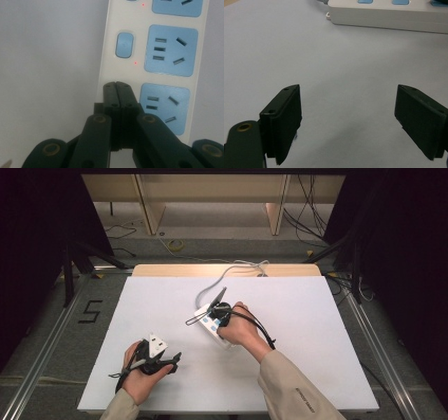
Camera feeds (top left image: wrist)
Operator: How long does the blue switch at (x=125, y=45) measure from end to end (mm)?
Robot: around 19 mm
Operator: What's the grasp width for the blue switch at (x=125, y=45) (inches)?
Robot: Best guess: 0.4 in.
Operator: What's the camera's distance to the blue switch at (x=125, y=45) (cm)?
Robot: Roughly 11.2 cm from the viewpoint.
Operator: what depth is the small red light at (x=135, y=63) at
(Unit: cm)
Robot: The camera is 11.1 cm from the small red light at (x=135, y=63).
